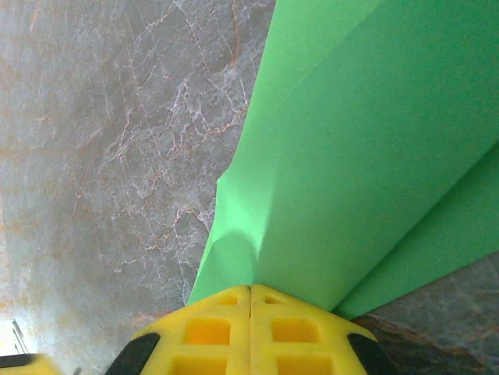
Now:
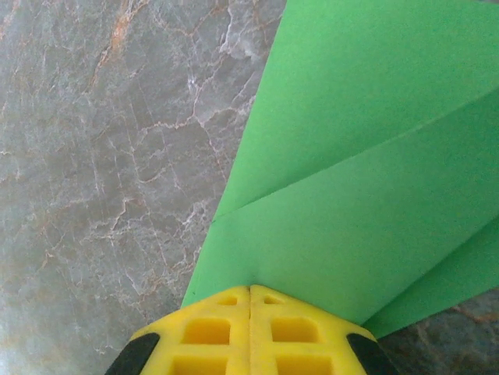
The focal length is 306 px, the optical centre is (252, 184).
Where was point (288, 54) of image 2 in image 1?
out of view
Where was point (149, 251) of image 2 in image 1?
[147, 151]
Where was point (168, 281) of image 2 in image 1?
[163, 173]
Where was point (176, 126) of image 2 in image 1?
[161, 20]
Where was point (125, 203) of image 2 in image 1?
[128, 115]
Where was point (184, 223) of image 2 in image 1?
[172, 109]
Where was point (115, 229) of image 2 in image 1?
[122, 144]
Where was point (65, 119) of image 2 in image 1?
[83, 62]
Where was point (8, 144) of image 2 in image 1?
[46, 108]
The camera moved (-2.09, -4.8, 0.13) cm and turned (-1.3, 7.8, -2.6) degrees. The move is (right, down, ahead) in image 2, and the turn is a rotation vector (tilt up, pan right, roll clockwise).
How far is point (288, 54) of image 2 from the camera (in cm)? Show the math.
Same point in image 1: out of view, so can't triangulate
Estimated depth ~ 7.8 cm
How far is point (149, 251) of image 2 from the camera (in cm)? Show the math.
Same point in image 1: (147, 151)
Lens distortion: small
With the camera's turn undone = (147, 151) rotated by (1.3, -7.8, 2.6) degrees = (99, 136)
Parallax in y = 136 - 251 = -115 px
Pixels from centre = 136 - 184 = -48 px
Depth = (focal length * move down - pixels from centre * move ahead) / parallax = (306 * (-4.8) - (-48) * 0.13) / (-115) = (-1468.8 - (-6.24)) / (-115) = -1462.56 / (-115) = 12.7 cm
